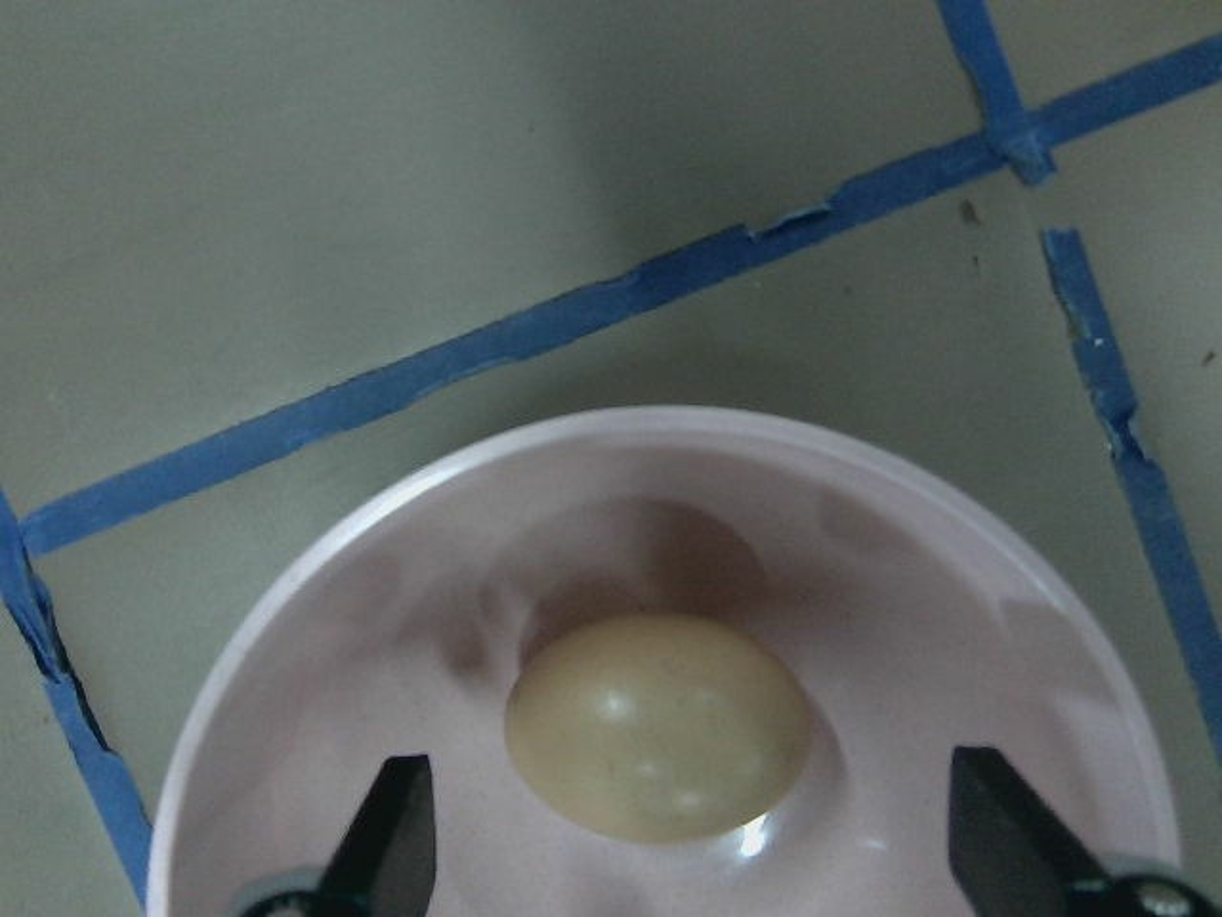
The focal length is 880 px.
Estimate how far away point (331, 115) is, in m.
0.19
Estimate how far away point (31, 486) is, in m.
0.19
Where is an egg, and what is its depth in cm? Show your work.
Position in the image: (655, 726)
Edge pixels: (505, 727), (810, 727)
Span in the image = 810 - 505 = 305 px
True span ≈ 6.0 cm
Distance = focal length × true span / span in the image = 880 × 6.0 / 305 = 17.3 cm
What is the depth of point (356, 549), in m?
0.17
